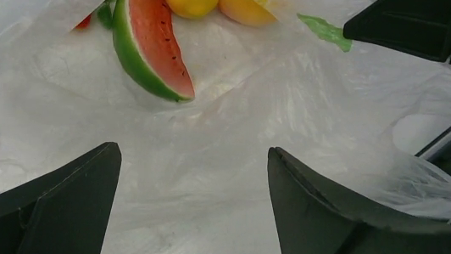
From the jaws, how far left or right is the watermelon wedge seen at (147, 48)? Round it.
Left 5 centimetres
How much farther forward along the tool axis is the yellow fruit seen at (189, 0) than the fingertips? Round it.
23 centimetres
What is the depth gap between the gripper fingertips and the watermelon wedge seen at (147, 48), along the approach direction only? Round it.
18 centimetres
Check whether the end effector's approach axis comes within 4.7 centimetres of the yellow fruit seen at (189, 0). Reply YES or NO.
NO
